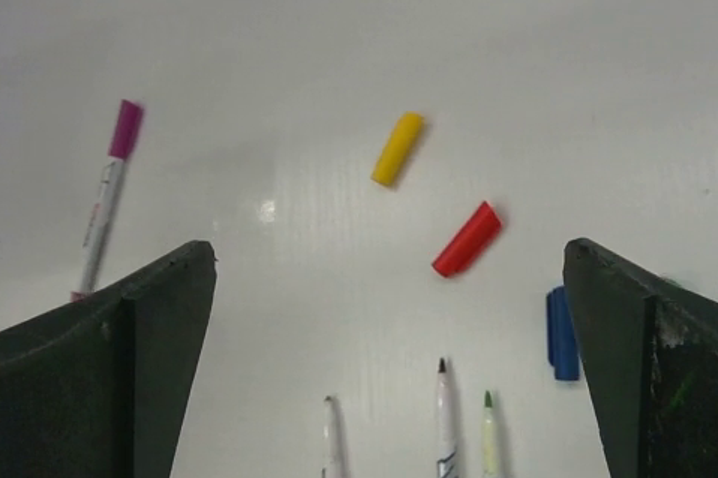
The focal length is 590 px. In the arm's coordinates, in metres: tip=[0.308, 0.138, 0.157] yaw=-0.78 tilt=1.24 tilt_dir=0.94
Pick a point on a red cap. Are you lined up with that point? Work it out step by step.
Red cap: pixel (483, 227)
Going straight down, the gripper lands at: (515, 311)
Error right in the image ≈ -0.010 m
Error up in the image ≈ 0.040 m
Image right, in the arm's axes = (cos(yaw), sin(yaw)) = (cos(-0.78), sin(-0.78)) = (0.711, -0.703)
Image up, in the arm's axes = (-sin(yaw), cos(yaw)) = (0.703, 0.711)
Move = error right · image right + error up · image up = -0.010 · (0.711, -0.703) + 0.040 · (0.703, 0.711) = (0.021, 0.035) m
Goal = tip + move = (0.308, 0.138) + (0.021, 0.035) = (0.329, 0.173) m
Length of the move = √(0.021² + 0.035²) = 0.041 m
Lined up (within 0.02 m)? 0.041 ≥ 0.02, so no
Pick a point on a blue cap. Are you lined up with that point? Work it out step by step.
Blue cap: pixel (559, 336)
Going straight down, the gripper lands at: (515, 311)
Error right in the image ≈ 0.020 m
Error up in the image ≈ -0.012 m
Image right, in the arm's axes = (cos(yaw), sin(yaw)) = (cos(-0.78), sin(-0.78)) = (0.711, -0.703)
Image up, in the arm's axes = (-sin(yaw), cos(yaw)) = (0.703, 0.711)
Move = error right · image right + error up · image up = 0.020 · (0.711, -0.703) + (-0.012) · (0.703, 0.711) = (0.006, -0.023) m
Goal = tip + move = (0.308, 0.138) + (0.006, -0.023) = (0.314, 0.115) m
Length of the move = √(0.006² + (-0.023)²) = 0.024 m
Lined up (within 0.02 m)? 0.024 ≥ 0.02, so no
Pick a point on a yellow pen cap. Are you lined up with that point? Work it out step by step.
Yellow pen cap: pixel (406, 131)
Going straight down, the gripper lands at: (515, 311)
Error right in the image ≈ -0.050 m
Error up in the image ≈ 0.097 m
Image right, in the arm's axes = (cos(yaw), sin(yaw)) = (cos(-0.78), sin(-0.78)) = (0.711, -0.703)
Image up, in the arm's axes = (-sin(yaw), cos(yaw)) = (0.703, 0.711)
Move = error right · image right + error up · image up = -0.050 · (0.711, -0.703) + 0.097 · (0.703, 0.711) = (0.033, 0.104) m
Goal = tip + move = (0.308, 0.138) + (0.033, 0.104) = (0.341, 0.242) m
Length of the move = √(0.033² + 0.104²) = 0.109 m
Lined up (within 0.02 m)? 0.109 ≥ 0.02, so no
